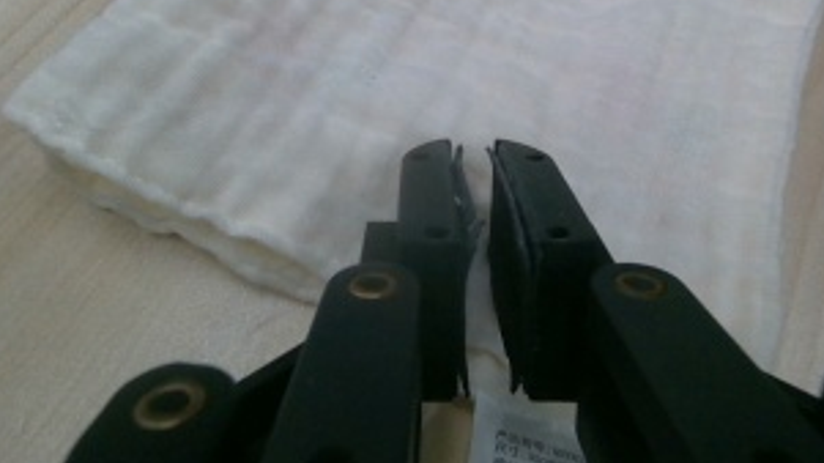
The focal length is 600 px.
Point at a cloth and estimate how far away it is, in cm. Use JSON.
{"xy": [491, 31], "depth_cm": 12.4}
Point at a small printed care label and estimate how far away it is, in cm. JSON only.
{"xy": [507, 442], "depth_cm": 8.9}
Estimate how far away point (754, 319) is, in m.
0.114
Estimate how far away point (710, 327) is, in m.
0.061
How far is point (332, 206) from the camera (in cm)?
9.3
